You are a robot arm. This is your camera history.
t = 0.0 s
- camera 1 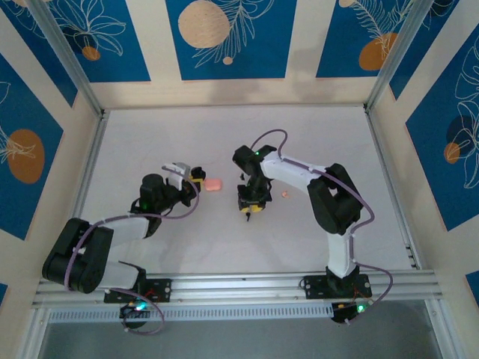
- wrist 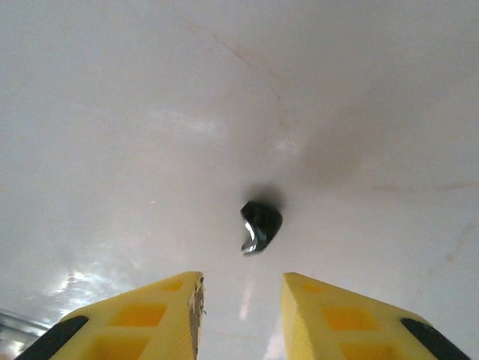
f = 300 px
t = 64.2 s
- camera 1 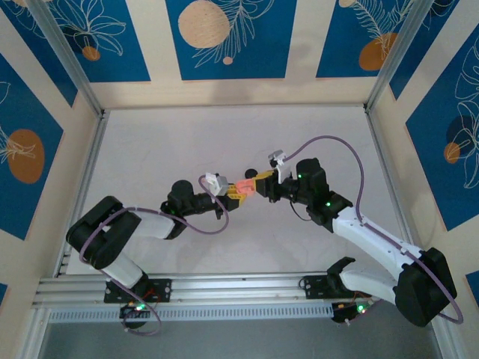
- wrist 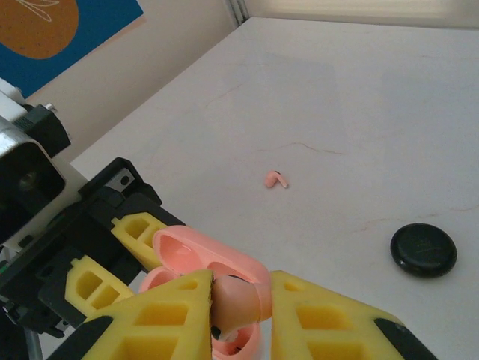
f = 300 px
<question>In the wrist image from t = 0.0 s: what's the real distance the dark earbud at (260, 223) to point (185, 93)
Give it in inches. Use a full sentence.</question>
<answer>Point (185, 93) lies at a distance from the dark earbud at (260, 223) of about 2.1 in.</answer>
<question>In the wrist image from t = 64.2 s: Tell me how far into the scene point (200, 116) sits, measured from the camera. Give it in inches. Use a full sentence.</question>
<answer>From the lens, point (200, 116) is about 21.3 in away.</answer>
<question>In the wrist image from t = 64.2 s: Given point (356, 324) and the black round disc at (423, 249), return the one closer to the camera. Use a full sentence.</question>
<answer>From the camera's viewpoint, the closer of point (356, 324) and the black round disc at (423, 249) is point (356, 324).</answer>
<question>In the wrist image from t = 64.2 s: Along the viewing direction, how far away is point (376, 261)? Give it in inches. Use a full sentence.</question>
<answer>In camera coordinates, point (376, 261) has a depth of 10.8 in.</answer>
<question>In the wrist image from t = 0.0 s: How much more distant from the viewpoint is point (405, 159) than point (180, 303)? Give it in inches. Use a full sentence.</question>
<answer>Taking point (180, 303) as the reference, point (405, 159) is farther away by 0.9 in.</answer>
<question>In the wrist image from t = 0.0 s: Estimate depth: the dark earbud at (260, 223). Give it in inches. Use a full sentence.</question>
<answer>Along the camera's viewing axis, the dark earbud at (260, 223) is 4.3 in out.</answer>
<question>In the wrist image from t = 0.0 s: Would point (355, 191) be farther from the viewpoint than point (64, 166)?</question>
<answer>No.</answer>
